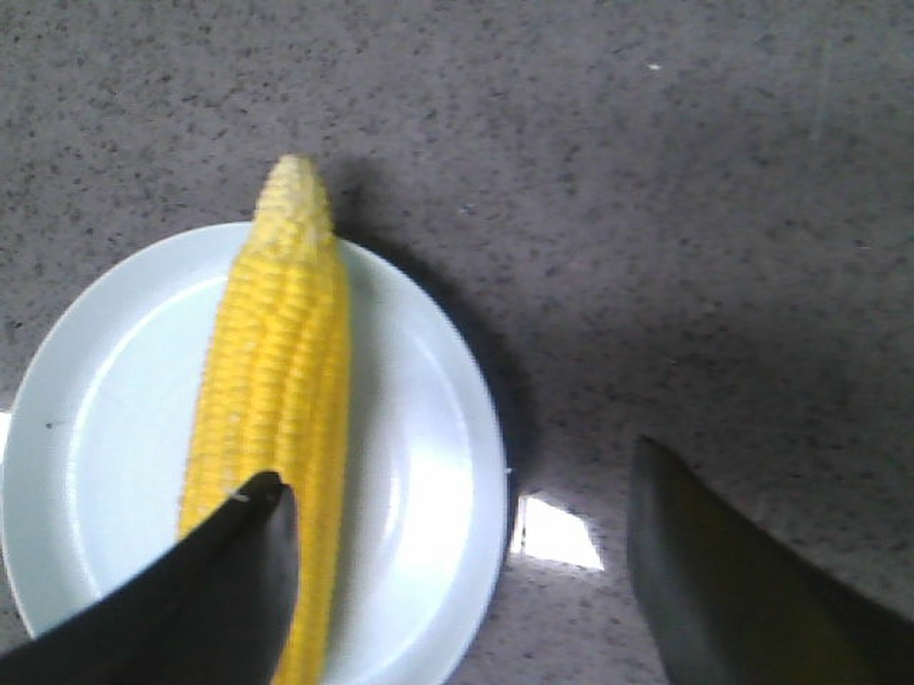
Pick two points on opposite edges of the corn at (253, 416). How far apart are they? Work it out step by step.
Actual size: about 4.4 cm
Edges: (198, 411), (346, 426)
Size in pixels = sqrt((346 - 198)^2 + (426 - 411)^2) = 149 px
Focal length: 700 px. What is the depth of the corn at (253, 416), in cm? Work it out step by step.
Distance from the camera = focal length * actual size / size in pixels = 700 * 4.4 / 149 = 20.7 cm
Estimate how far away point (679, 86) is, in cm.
23.6
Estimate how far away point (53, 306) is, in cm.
27.6
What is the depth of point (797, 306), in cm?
22.5
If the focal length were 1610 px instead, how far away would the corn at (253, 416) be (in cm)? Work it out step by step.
Distance from the camera = focal length * actual size / size in pixels = 1610 * 4.4 / 149 = 47.5 cm
